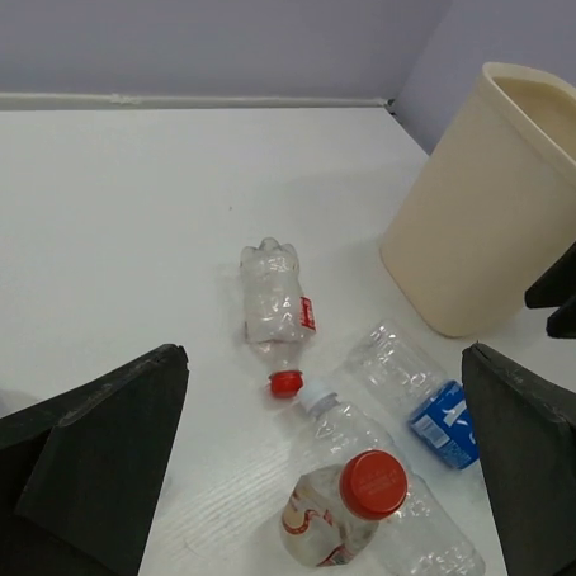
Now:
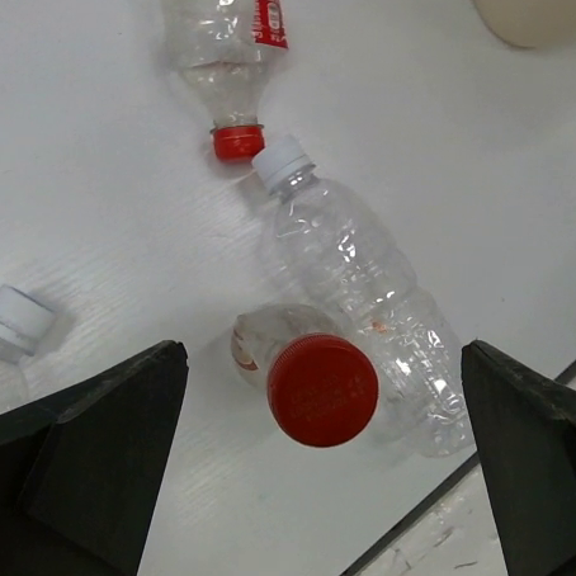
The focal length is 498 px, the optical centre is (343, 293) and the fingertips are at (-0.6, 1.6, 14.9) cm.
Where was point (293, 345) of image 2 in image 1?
[356, 457]
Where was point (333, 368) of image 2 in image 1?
[381, 465]
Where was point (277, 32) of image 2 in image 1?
[311, 321]
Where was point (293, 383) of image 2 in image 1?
[359, 472]
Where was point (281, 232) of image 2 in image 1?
[318, 435]
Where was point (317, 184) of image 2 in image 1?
[339, 406]
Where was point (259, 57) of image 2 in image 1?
[302, 335]
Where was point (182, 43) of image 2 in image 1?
[254, 328]
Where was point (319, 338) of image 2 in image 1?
[372, 451]
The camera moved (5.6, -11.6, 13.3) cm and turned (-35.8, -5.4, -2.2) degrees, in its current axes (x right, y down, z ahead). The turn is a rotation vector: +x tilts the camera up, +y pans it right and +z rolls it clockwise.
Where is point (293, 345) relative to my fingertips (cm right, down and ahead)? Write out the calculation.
In image 1: (356, 457)
Lens distortion: small
Corrected for the turn = (356, 457) rotated by (35.8, 5.4, 2.2) degrees = (404, 136)
Parallax in y = 136 − 345 = -209 px
Pixels from centre = 136 − 293 = -157 px
Depth = (focal length × move down − pixels from centre × move ahead) / parallax = (498 × (-11.6) − (-157) × 13.3) / (-209) = (-5776.8 − (-2088.1)) / (-209) = -3688.7 / (-209) = 17.6 cm
Right of the camera = (x − centre x) × depth / focal length = (293 − 343) × 17.6 / 498 = -1.8 cm
Down from the camera = (y − centre y) × depth / focal length = (345 − 293) × 17.6 / 498 = 1.8 cm
Offset = (right, down, depth) − fingertips = (-1.8, 1.8, 17.6) − (-0.6, 1.6, 14.9) = (-1.2, 0.2, 2.7) cm
Is that point where the fingertips would close? no
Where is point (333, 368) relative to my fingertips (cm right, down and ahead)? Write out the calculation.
In image 1: (381, 465)
Lens distortion: small
Corrected for the turn = (381, 465) rotated by (35.8, 5.4, 2.2) degrees = (429, 145)
Parallax in y = 145 − 368 = -223 px
Pixels from centre = 145 − 293 = -148 px
Depth = (focal length × move down − pixels from centre × move ahead) / parallax = (498 × (-11.6) − (-148) × 13.3) / (-223) = (-5776.8 − (-1968.4)) / (-223) = -3808.4 / (-223) = 17.1 cm
Right of the camera = (x − centre x) × depth / focal length = (333 − 343) × 17.1 / 498 = -0.3 cm
Down from the camera = (y − centre y) × depth / focal length = (368 − 293) × 17.1 / 498 = 2.6 cm
Offset = (right, down, depth) − fingertips = (-0.3, 2.6, 17.1) − (-0.6, 1.6, 14.9) = (0.3, 1.0, 2.2) cm
Is that point where the fingertips would close? no
